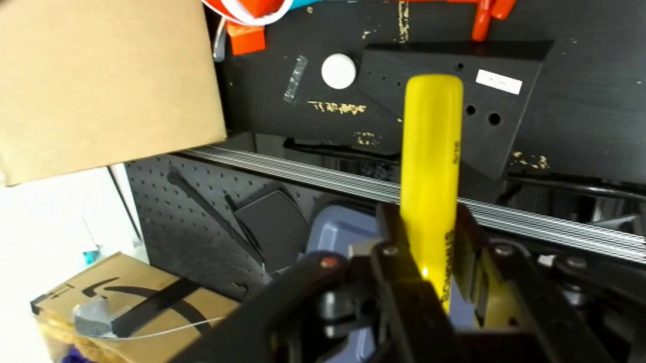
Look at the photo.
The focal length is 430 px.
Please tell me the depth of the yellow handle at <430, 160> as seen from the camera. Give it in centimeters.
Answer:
14 centimeters
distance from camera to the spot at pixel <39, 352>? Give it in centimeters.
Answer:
94 centimeters
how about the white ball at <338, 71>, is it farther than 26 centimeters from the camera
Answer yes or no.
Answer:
Yes
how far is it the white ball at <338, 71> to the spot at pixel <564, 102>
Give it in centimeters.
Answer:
24 centimeters
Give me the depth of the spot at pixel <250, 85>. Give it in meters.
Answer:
0.61 meters
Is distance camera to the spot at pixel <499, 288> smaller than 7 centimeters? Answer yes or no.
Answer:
No
